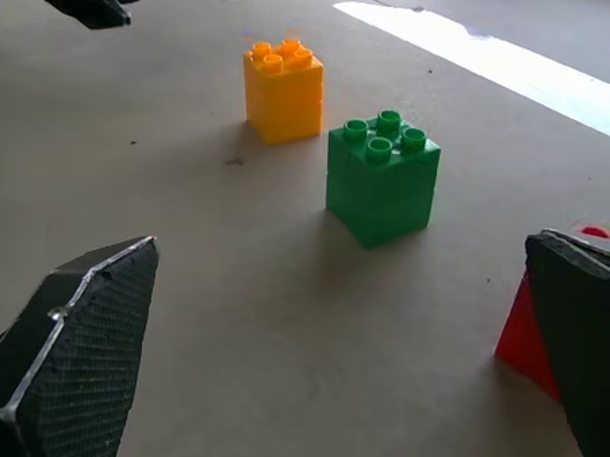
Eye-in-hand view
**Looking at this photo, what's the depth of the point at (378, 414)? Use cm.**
15.1 cm

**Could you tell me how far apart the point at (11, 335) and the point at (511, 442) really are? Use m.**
0.128 m

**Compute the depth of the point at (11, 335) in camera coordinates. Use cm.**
6.6 cm

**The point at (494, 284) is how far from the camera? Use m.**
0.188 m

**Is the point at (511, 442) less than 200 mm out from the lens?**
yes

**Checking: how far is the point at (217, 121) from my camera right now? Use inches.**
10.7 in

